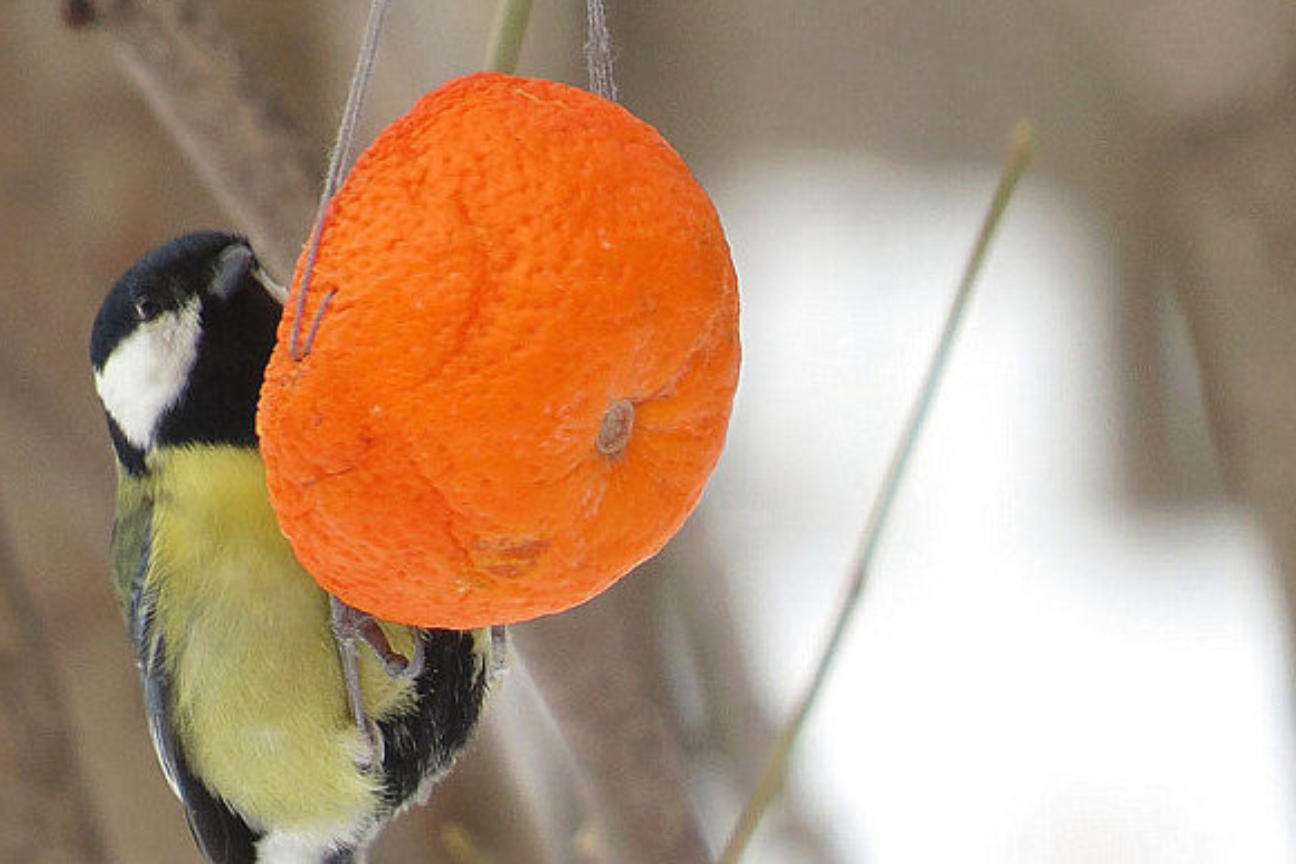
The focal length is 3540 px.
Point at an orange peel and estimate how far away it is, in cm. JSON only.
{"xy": [501, 356], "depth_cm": 42.5}
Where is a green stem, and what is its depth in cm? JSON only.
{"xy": [879, 512], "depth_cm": 57.0}
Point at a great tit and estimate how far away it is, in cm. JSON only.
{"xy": [264, 659], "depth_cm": 57.6}
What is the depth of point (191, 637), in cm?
58.8
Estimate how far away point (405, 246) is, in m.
0.427
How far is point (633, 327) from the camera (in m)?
0.424
